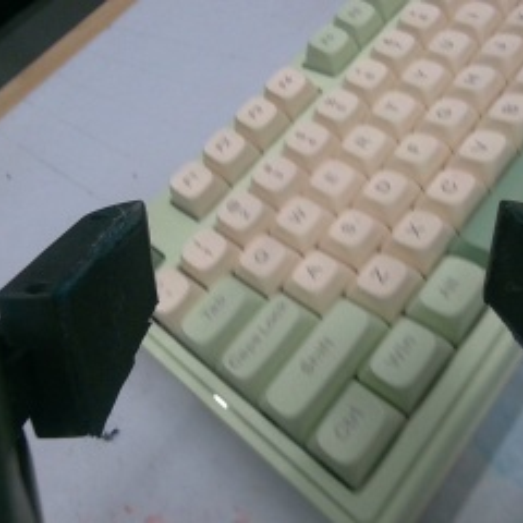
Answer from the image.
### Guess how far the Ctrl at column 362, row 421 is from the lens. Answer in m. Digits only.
0.120

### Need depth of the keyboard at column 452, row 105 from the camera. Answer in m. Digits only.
0.168

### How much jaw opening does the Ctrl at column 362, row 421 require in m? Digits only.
0.017

